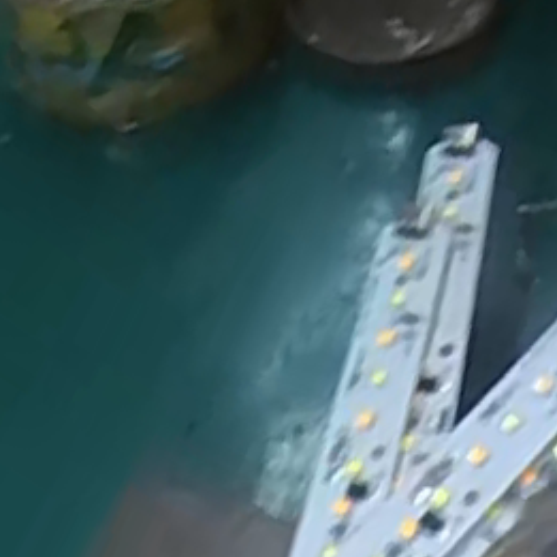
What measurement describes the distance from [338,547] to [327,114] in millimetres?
149

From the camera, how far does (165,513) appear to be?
0.929ft

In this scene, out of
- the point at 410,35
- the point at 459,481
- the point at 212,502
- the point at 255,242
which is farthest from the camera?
the point at 410,35

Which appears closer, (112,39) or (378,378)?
(378,378)

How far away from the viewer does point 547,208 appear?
33.5 cm

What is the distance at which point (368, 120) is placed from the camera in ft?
1.189

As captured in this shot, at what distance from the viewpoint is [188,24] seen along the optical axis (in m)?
0.358

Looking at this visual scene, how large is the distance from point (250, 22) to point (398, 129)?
2.23 inches

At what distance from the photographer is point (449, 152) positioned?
0.306 m

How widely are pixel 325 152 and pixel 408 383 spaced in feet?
0.332

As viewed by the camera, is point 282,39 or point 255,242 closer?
point 255,242

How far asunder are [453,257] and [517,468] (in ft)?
0.187

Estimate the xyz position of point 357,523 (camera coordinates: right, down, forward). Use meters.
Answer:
(0.016, 0.049, 0.261)

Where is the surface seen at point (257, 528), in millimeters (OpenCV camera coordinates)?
(-4, 53, 275)

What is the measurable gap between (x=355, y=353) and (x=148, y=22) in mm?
124

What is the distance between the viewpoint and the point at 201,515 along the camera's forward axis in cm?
28.1

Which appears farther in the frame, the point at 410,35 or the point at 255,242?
the point at 410,35

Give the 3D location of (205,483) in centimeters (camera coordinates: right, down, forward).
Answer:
(-1.6, 4.5, 28.9)

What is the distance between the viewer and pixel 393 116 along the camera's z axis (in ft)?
1.187

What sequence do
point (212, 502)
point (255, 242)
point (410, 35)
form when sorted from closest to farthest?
1. point (212, 502)
2. point (255, 242)
3. point (410, 35)

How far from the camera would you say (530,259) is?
32.6cm

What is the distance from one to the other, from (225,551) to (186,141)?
0.447 feet

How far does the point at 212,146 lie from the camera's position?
0.364 m
